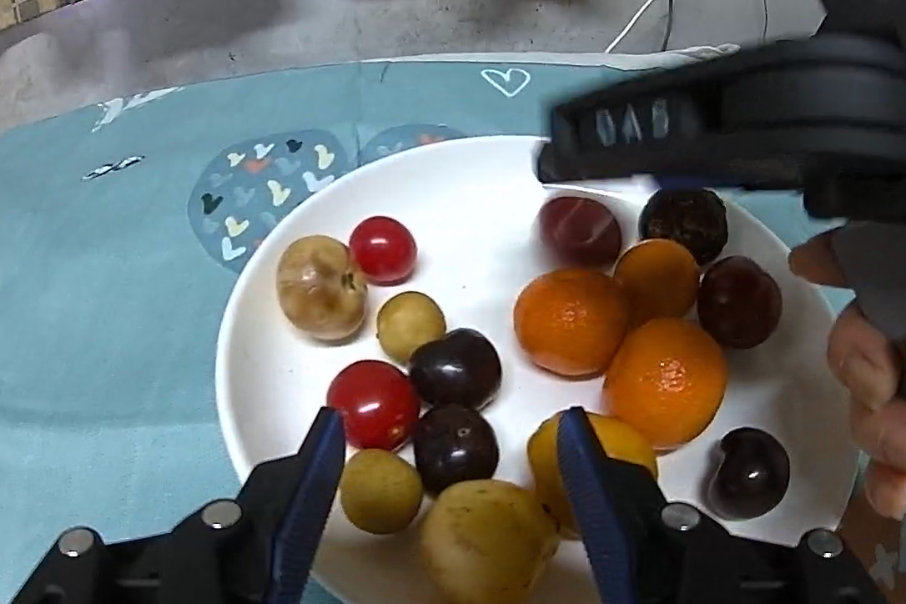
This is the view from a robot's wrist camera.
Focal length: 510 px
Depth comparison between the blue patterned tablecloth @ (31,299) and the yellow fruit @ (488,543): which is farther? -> blue patterned tablecloth
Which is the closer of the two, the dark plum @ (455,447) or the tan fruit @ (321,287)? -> dark plum
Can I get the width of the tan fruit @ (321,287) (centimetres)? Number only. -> 3.6
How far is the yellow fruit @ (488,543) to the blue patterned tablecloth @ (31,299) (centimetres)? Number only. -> 27.2
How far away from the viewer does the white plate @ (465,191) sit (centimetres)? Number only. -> 26.4
